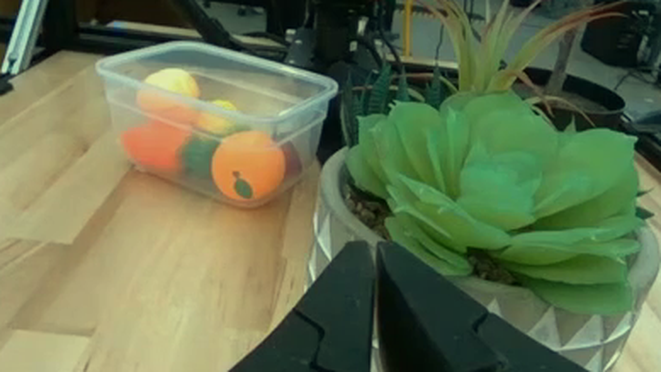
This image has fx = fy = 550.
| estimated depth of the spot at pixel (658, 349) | 35 centimeters. |
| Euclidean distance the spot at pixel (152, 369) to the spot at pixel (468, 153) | 20 centimeters. |
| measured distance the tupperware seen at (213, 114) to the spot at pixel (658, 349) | 33 centimeters. |
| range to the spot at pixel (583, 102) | 50 centimeters. |
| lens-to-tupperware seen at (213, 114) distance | 40 centimeters. |
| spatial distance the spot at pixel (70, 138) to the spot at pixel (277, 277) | 26 centimeters. |
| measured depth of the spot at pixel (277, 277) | 36 centimeters. |
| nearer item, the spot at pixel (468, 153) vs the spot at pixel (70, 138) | The spot at pixel (468, 153). |
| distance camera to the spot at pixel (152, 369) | 28 centimeters. |
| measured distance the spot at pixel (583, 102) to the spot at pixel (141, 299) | 41 centimeters. |
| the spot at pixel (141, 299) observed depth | 33 centimeters. |
